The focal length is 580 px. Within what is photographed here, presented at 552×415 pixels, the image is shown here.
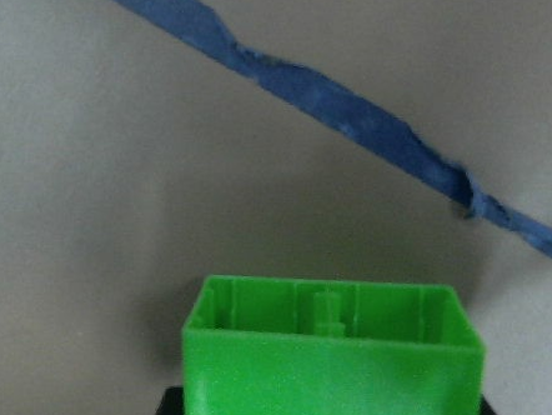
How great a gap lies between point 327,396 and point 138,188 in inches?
2.87

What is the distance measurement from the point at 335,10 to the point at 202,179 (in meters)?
0.053

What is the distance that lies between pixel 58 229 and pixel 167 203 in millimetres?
32

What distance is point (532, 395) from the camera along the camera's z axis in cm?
15.6

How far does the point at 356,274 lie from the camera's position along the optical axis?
0.501 ft

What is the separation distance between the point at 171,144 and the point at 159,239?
0.026m

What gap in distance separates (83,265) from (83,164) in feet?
0.094

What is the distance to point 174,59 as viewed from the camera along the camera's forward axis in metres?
0.143

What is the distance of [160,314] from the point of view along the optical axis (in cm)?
16.2

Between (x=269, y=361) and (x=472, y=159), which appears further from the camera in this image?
(x=472, y=159)

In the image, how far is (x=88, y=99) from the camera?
148mm

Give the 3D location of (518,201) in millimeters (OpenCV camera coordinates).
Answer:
(60, -1, 143)

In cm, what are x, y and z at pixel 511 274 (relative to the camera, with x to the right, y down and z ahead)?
(6.0, 1.7, 14.8)

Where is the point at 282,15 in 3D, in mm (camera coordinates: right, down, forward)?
(2, -45, 137)

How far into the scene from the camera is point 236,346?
0.387ft

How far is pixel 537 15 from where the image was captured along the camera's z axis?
0.431 ft

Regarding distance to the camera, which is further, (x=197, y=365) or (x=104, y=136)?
(x=104, y=136)

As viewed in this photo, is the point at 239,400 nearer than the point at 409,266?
Yes

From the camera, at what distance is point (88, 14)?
0.466ft

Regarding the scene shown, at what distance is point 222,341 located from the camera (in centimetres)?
11.8

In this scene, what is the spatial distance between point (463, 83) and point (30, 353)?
140 mm
